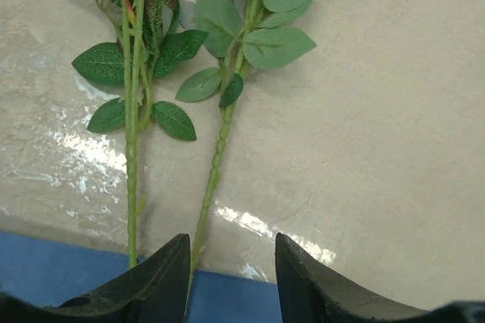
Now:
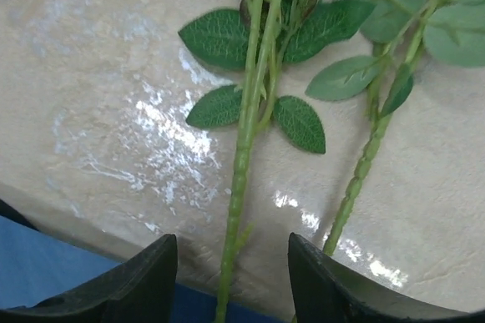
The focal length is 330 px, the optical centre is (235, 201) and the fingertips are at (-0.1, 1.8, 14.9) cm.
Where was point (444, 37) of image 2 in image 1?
[255, 51]
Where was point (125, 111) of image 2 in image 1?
[37, 127]
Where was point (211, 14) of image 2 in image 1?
[96, 47]
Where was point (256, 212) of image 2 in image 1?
[151, 189]
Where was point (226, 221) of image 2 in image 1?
[127, 198]
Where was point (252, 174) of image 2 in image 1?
[144, 161]
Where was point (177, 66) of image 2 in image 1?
[74, 88]
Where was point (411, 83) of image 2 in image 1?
[241, 84]
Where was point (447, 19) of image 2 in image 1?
[255, 39]
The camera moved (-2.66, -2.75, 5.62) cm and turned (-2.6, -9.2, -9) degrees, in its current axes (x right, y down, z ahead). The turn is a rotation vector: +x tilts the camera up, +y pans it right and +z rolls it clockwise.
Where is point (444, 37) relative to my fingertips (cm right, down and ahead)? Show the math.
Match in image 1: (255, 51)
Lens distortion: small
Without the rotation = (255, 51) rotated by (2.6, 9.2, 9) degrees = (336, 37)
Disparity in x = 336 - 444 = -108 px
Pixels from centre = 336 - 235 = 101 px
Depth = (focal length * move right - pixels from centre * move ahead) / disparity = (330 * (-2.66) - 101 * 5.62) / (-108) = (-877.8 - 567.62) / (-108) = -1445.42 / (-108) = 13.4 cm
Right of the camera ~ 8.6 cm
Down from the camera ~ -6.8 cm
From the fingertips = (right, down, depth) - fingertips = (8.6, -6.8, 13.4) - (-0.1, 1.8, 14.9) = (8.7, -8.6, -1.5) cm
Between the fingers? no
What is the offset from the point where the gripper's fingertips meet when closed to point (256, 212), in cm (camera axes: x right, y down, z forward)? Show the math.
Match in image 1: (151, 189)
Lens distortion: small
Without the rotation = (151, 189) rotated by (2.6, 9.2, 9) degrees = (209, 166)
Disparity in x = 209 - 256 = -47 px
Pixels from centre = 209 - 235 = -26 px
Depth = (focal length * move right - pixels from centre * move ahead) / disparity = (330 * (-2.66) - (-26) * 5.62) / (-47) = (-877.8 - (-146.12)) / (-47) = -731.68 / (-47) = 15.6 cm
Right of the camera = (x - centre x) * depth / focal length = (256 - 235) * 15.6 / 330 = 1.0 cm
Down from the camera = (y - centre y) * depth / focal length = (212 - 201) * 15.6 / 330 = 0.5 cm
From the fingertips = (right, down, depth) - fingertips = (1.0, 0.5, 15.6) - (-0.1, 1.8, 14.9) = (1.1, -1.3, 0.7) cm
Between the fingers? maybe
